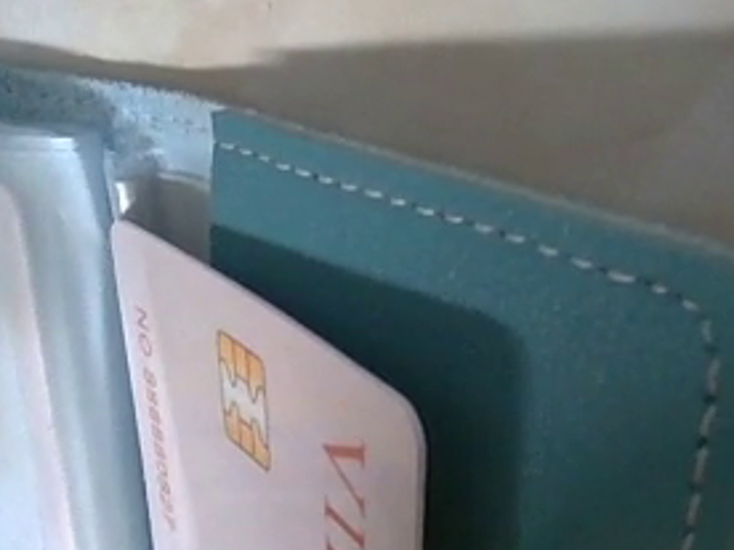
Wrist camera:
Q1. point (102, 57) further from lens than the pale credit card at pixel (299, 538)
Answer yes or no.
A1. yes

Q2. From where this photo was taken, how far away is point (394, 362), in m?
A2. 0.09

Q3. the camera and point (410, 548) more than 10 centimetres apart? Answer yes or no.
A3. no

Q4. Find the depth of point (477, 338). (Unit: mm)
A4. 84

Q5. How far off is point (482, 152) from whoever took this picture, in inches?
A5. 3

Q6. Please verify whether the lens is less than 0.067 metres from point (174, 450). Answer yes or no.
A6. no

